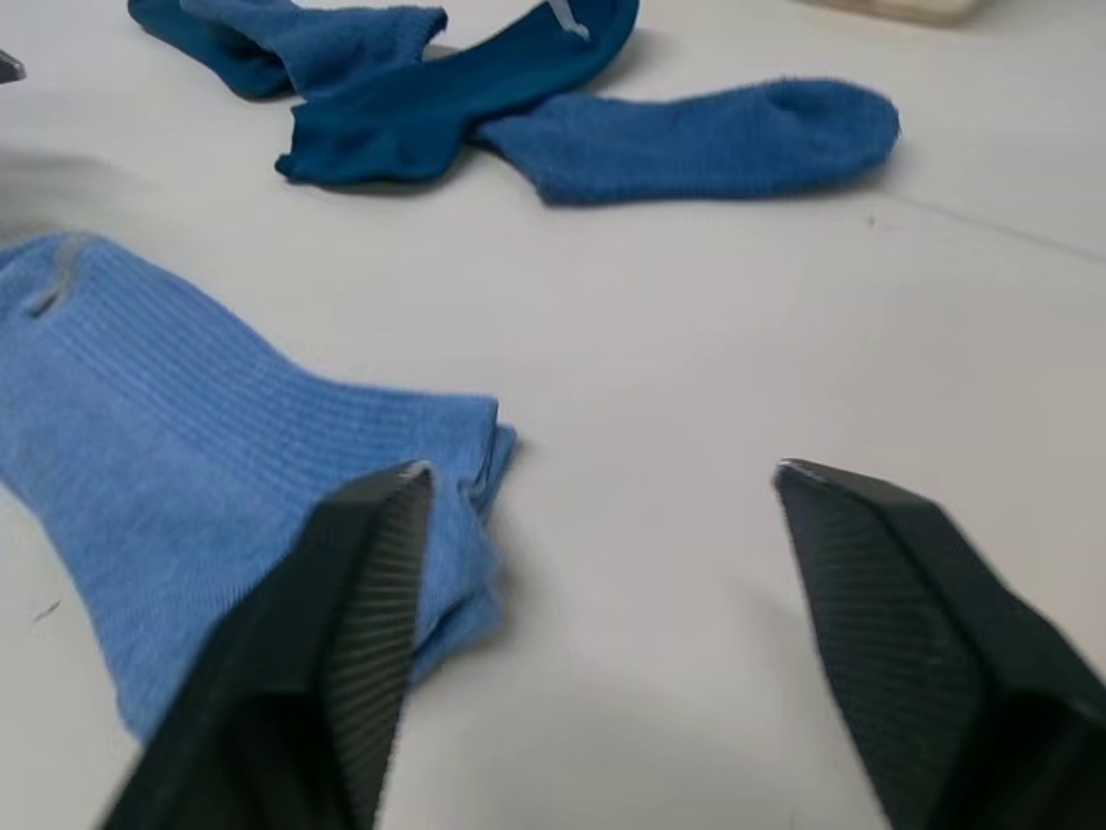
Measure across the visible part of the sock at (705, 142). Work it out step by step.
True size ≈ 15.6 cm
Opposite edges: (503, 155), (898, 130)
Size in the image = √((898 - 503)² + (155 - 130)²) = 396 px
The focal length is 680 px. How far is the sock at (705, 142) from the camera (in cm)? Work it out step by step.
Distance = focal length × true size / size in the image = 680 × 15.6 / 396 = 26.8 cm
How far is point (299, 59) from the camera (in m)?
0.323
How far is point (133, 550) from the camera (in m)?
0.153
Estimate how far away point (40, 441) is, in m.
0.175
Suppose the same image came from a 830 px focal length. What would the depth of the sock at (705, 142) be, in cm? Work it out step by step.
Distance = focal length × true size / size in the image = 830 × 15.6 / 396 = 32.7 cm
